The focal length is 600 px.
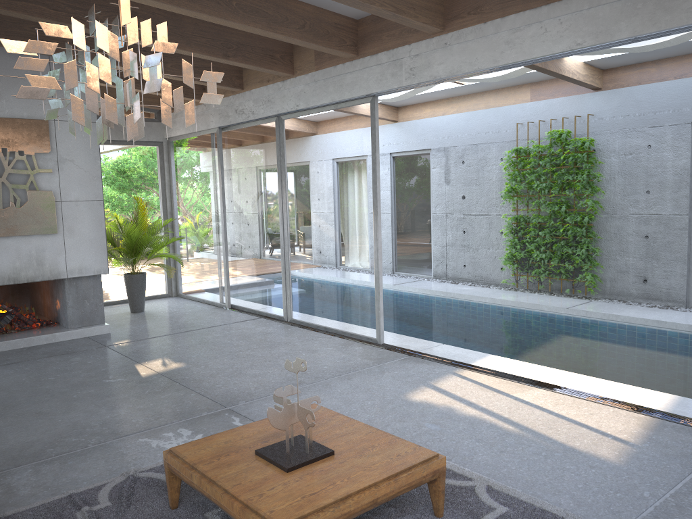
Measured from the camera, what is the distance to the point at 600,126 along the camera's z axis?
8.79m

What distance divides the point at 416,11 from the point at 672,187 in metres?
4.94

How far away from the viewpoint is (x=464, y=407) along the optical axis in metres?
4.70

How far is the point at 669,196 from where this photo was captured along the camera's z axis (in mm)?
8155

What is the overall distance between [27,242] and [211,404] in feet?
12.0

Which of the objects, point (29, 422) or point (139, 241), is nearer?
point (29, 422)

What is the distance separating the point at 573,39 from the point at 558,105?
16.4ft

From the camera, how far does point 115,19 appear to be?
2270mm

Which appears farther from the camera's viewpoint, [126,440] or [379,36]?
[379,36]

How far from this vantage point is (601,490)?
3.35 m

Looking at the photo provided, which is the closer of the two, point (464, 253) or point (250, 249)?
point (250, 249)

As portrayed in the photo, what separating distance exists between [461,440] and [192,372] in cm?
293

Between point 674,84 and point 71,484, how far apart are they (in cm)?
830

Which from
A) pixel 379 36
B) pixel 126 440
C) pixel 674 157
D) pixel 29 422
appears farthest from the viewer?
pixel 674 157

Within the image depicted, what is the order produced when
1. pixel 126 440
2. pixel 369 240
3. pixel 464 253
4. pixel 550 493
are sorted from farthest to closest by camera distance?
pixel 464 253, pixel 369 240, pixel 126 440, pixel 550 493

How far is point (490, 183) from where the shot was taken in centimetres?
1035

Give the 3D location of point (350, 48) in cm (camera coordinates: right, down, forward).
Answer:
(5, -220, 626)

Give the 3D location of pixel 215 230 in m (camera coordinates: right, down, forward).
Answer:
(-2.01, -0.44, 9.25)

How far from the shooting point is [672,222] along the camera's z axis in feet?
26.8

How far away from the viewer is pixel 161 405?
4962 millimetres

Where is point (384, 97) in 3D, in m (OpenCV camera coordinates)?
(0.66, -2.80, 10.35)

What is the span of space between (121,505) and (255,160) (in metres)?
5.73

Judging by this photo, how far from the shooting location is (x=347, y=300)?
712 centimetres
